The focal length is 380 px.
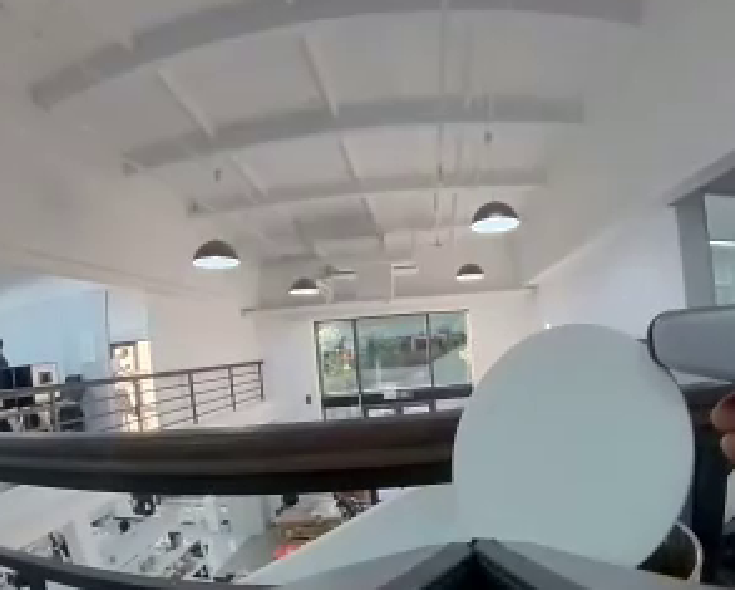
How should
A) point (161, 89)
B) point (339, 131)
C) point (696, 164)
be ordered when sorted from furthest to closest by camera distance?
point (339, 131) → point (161, 89) → point (696, 164)

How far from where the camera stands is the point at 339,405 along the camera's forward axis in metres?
6.469

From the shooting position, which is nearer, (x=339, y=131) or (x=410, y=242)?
(x=339, y=131)

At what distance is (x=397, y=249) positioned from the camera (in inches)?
255.93

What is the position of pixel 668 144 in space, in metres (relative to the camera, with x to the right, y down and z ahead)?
(2.194, -1.255, 2.260)

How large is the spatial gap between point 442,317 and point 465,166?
2496 mm

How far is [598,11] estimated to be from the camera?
7.873ft

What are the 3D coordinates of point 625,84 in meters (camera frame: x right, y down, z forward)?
(2.187, -2.018, 2.751)

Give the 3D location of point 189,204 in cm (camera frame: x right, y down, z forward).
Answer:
(-254.7, -130.3, 544.2)

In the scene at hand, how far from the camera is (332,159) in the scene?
16.587 ft

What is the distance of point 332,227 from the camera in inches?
246.87

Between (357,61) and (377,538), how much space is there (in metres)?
3.889

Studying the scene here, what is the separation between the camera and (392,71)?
357.9 centimetres

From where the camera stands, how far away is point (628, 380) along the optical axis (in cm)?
13.4

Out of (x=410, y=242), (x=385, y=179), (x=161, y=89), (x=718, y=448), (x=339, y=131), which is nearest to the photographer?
(x=718, y=448)

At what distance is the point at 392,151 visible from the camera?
4.897m

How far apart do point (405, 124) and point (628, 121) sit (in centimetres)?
230.4

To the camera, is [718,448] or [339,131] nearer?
[718,448]

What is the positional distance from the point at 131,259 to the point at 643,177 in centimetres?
557.9

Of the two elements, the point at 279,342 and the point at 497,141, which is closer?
the point at 497,141

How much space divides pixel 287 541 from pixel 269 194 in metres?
5.844

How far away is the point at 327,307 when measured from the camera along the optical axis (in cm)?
661.6

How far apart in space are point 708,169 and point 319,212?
17.446ft
